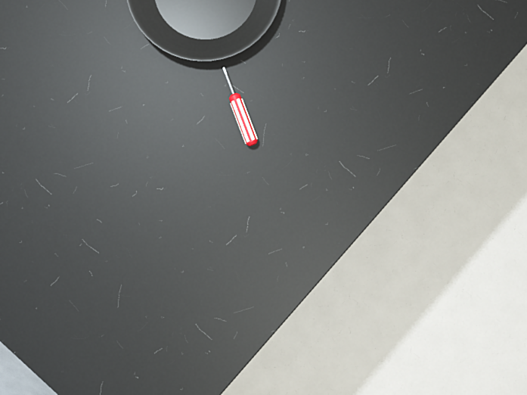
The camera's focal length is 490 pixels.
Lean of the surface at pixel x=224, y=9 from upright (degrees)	90°
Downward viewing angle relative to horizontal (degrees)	87°
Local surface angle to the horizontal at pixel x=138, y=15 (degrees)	24°
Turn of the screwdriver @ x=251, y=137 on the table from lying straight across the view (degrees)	69°
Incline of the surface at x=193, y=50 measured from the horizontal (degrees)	25°
